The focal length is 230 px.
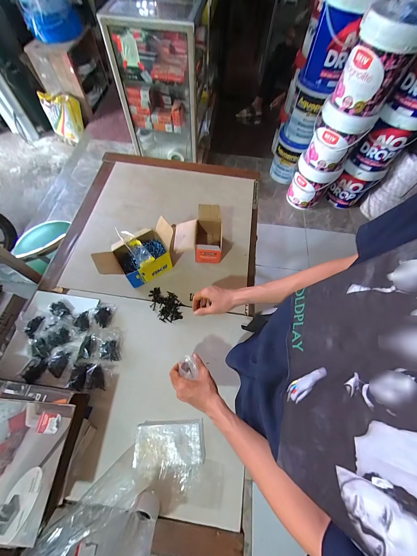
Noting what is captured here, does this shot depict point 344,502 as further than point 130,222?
No

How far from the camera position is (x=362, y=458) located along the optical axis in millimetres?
179

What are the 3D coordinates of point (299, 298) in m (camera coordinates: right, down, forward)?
(0.132, 0.030, 0.330)

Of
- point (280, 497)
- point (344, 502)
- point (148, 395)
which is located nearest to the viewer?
point (344, 502)

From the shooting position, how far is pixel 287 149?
1.837 meters

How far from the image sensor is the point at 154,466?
515 mm

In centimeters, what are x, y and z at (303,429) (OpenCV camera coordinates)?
(10.4, 16.6, 24.8)

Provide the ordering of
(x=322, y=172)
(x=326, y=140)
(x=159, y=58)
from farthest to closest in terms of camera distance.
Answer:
(x=322, y=172), (x=326, y=140), (x=159, y=58)

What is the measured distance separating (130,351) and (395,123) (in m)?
1.852

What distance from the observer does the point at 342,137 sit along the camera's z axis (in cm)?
136.4

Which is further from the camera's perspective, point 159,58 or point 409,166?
point 409,166

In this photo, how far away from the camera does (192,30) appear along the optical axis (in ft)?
3.078

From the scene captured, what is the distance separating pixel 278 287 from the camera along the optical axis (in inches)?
19.17

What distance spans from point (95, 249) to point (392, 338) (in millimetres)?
818

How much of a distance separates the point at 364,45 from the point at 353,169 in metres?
0.735

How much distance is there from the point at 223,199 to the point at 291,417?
2.633 ft

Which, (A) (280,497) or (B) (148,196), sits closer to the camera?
(A) (280,497)

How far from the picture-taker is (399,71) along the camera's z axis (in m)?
1.064

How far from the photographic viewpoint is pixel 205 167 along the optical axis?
0.981 m

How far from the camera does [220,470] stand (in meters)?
0.520

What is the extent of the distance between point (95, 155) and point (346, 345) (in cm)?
267.8

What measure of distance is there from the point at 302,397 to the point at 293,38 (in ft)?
8.919

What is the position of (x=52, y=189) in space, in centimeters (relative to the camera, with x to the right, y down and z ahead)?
(-132.7, -74.9, 191.5)
